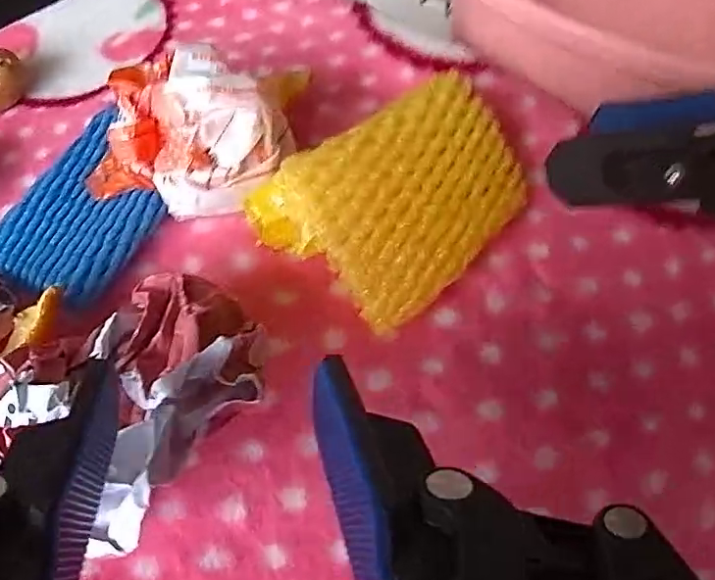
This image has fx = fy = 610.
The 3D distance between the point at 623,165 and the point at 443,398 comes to 8 cm.
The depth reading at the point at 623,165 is 15 cm.
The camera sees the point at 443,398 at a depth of 18 cm.
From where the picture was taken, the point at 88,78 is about 26 cm away.
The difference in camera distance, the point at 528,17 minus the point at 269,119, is 6 cm.
